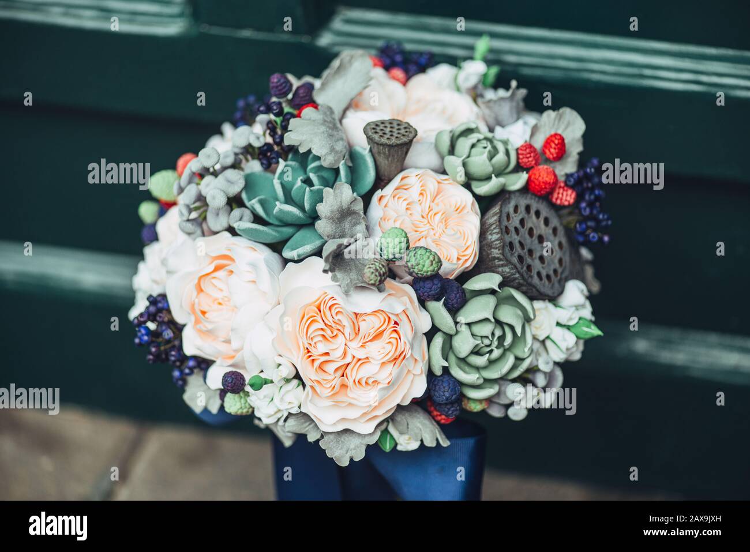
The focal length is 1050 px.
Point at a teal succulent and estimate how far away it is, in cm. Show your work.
Pixel: (299, 199)
Edges: (243, 235), (369, 153)
Size in the image = sqrt((369 - 243)^2 + (235 - 153)^2) = 150 px
Physical size ≈ 7.6 cm
Depth = focal length * physical size / size in the image = 1050 * 7.6 / 150 = 53.2 cm
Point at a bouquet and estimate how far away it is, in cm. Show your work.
Pixel: (374, 254)
Edges: (130, 314), (602, 198)
Size in the image = sqrt((602 - 130)^2 + (314 - 198)^2) = 486 px
Physical size ≈ 25.0 cm
Depth = focal length * physical size / size in the image = 1050 * 25.0 / 486 = 54.0 cm
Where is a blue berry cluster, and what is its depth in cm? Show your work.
Pixel: (165, 340)
Edges: (147, 297), (187, 376)
Size in the image = sqrt((187 - 147)^2 + (376 - 297)^2) = 89 px
Physical size ≈ 4.8 cm
Depth = focal length * physical size / size in the image = 1050 * 4.8 / 89 = 56.6 cm
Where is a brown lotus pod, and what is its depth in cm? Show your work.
Pixel: (528, 247)
Edges: (492, 206), (564, 287)
Size in the image = sqrt((564 - 492)^2 + (287 - 206)^2) = 108 px
Physical size ≈ 5.7 cm
Depth = focal length * physical size / size in the image = 1050 * 5.7 / 108 = 55.4 cm
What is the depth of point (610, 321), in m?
0.747
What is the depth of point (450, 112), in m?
0.582
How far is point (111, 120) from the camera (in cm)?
73.0
